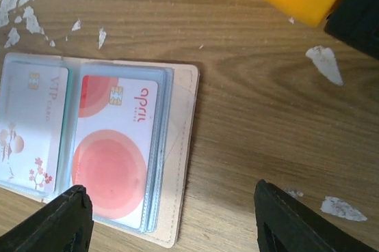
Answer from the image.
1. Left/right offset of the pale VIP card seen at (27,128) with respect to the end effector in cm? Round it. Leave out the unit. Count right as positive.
-10
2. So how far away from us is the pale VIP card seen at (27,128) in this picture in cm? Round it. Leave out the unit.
19
